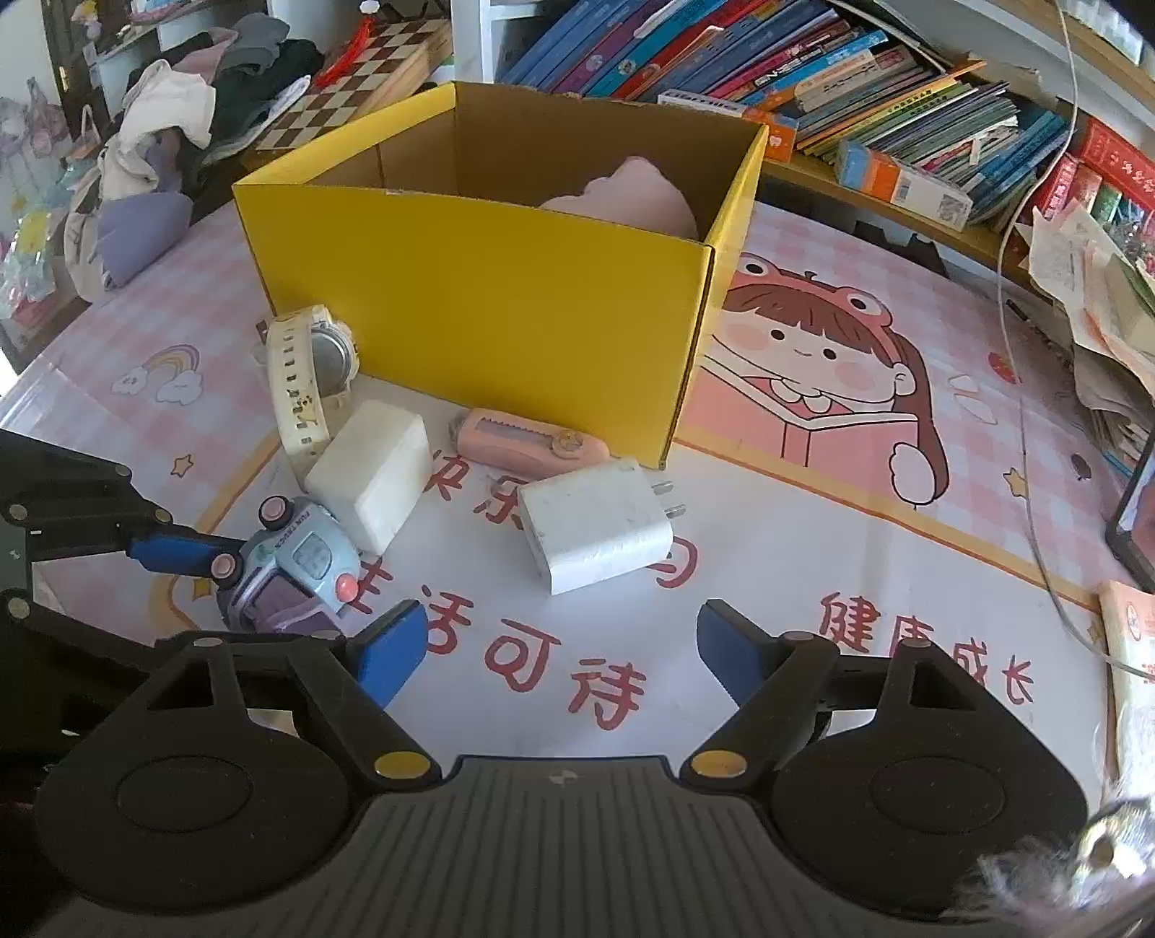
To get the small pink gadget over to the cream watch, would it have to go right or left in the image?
left

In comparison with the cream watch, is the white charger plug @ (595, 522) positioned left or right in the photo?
right

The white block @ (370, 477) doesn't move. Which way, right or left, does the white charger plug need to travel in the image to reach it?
left

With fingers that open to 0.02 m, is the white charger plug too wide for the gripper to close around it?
yes

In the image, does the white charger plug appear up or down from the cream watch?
down

